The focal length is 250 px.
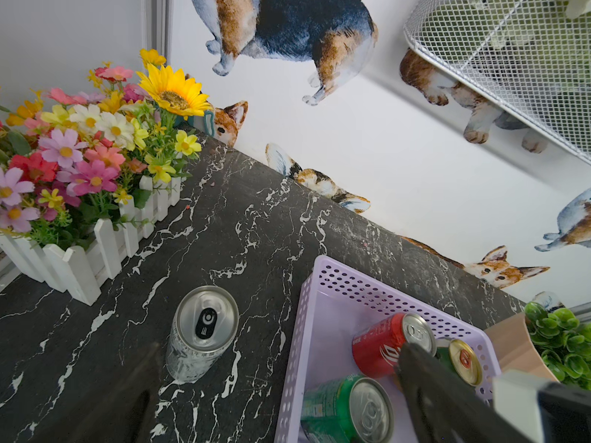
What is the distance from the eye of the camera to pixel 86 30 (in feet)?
1.064

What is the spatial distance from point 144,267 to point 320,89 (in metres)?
0.430

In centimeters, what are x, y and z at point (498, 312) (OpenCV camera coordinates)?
(50.3, 21.1, 64.8)

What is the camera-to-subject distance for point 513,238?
2.023 ft

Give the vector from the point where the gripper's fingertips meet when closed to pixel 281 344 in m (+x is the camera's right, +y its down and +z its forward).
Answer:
(-0.018, 0.124, 0.279)

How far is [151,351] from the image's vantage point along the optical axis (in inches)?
3.47

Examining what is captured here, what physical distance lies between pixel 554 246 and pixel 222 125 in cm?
82.2

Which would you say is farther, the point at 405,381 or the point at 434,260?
the point at 434,260

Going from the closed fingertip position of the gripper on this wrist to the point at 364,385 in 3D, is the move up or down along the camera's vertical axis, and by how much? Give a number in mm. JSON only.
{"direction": "down", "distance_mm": 120}

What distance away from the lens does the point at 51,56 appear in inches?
11.68

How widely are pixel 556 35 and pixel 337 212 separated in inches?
16.08

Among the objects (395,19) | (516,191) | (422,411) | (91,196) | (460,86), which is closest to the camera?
(422,411)

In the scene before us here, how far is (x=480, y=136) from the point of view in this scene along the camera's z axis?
19.12 inches

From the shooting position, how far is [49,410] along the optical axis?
24.2 centimetres

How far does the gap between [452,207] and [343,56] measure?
401 mm

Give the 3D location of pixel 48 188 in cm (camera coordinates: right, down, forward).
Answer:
(-21.3, -2.6, 20.2)

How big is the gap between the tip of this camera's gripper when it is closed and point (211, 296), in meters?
0.151

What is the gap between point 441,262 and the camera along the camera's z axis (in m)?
0.662

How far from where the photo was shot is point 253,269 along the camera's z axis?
426 millimetres

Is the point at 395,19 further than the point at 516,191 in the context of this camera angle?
No

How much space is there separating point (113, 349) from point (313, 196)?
45.2 cm

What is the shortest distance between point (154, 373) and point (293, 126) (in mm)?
522

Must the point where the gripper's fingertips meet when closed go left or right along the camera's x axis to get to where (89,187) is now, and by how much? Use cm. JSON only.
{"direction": "left", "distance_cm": 16.8}

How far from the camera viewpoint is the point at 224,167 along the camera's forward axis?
53.4cm

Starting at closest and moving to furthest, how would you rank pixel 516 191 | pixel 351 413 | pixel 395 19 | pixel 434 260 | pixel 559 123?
pixel 351 413 → pixel 559 123 → pixel 395 19 → pixel 516 191 → pixel 434 260

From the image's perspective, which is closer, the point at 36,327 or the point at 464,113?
the point at 36,327

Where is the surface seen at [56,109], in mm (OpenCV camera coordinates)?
(-231, -101, 225)
